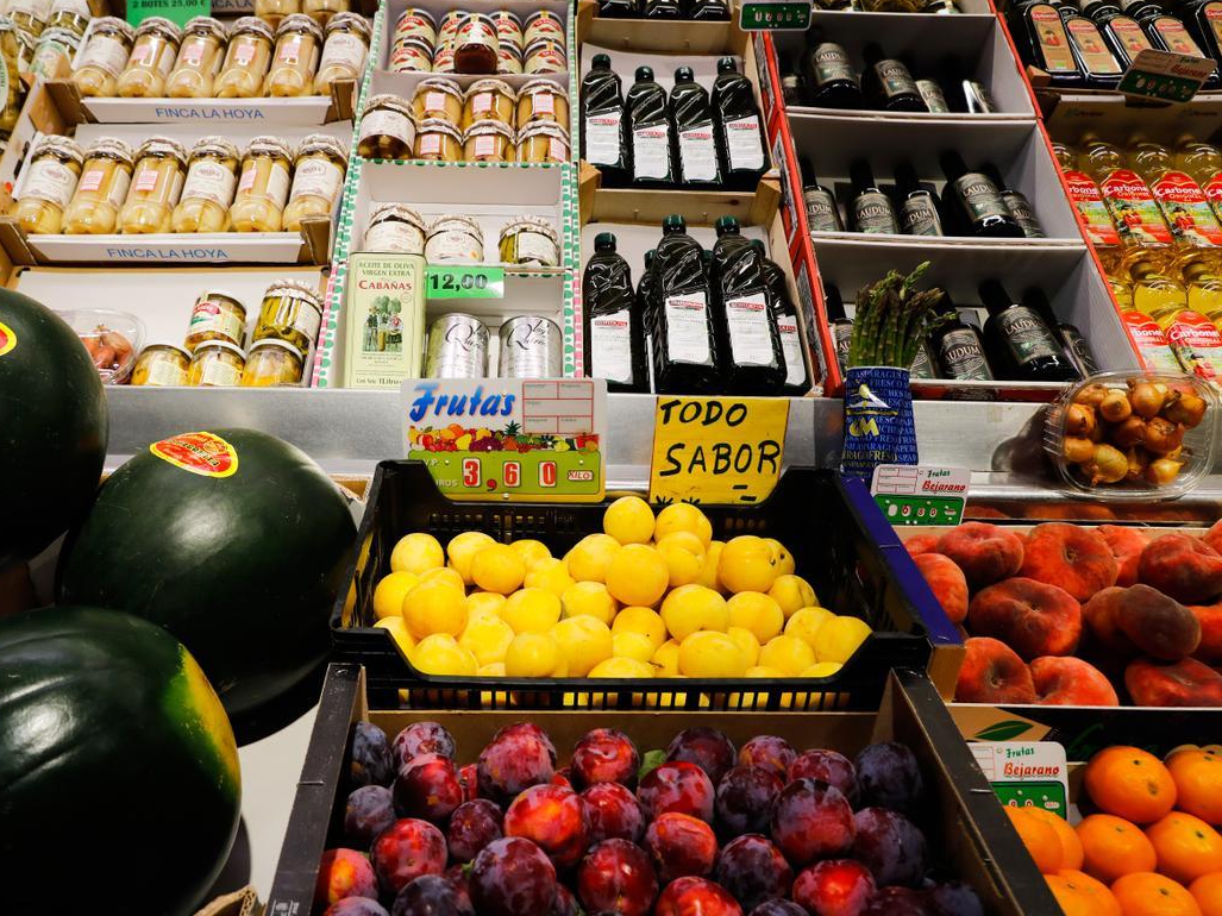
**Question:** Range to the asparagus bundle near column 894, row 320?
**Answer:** 876 millimeters

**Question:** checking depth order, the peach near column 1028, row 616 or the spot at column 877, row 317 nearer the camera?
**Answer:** The peach near column 1028, row 616

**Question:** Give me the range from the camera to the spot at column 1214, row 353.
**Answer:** 1026 millimeters

